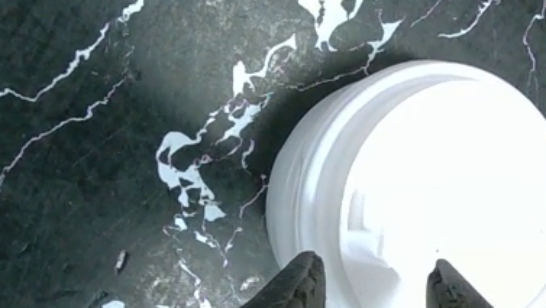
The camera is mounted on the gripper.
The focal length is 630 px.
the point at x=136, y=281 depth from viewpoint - 20 cm.
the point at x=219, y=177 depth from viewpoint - 20 cm.
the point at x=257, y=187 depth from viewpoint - 21 cm.
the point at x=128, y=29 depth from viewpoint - 19 cm.
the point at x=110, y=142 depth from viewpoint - 20 cm.
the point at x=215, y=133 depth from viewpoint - 20 cm.
